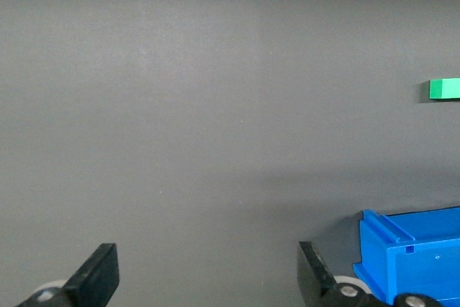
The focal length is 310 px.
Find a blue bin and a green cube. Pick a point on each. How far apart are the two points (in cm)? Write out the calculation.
Blue bin: pixel (446, 266), depth ≈ 64.0 cm
Green cube: pixel (443, 87), depth ≈ 54.4 cm
Gap across the image ≈ 36.4 cm
Depth gap = 64.0 − 54.4 = 9.6 cm
Total distance = √(gap across the image² + depth gap²) = √(36.4² + 9.6²) = 37.6 cm
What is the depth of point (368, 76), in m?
0.574
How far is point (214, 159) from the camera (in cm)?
59.9
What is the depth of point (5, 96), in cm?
57.5
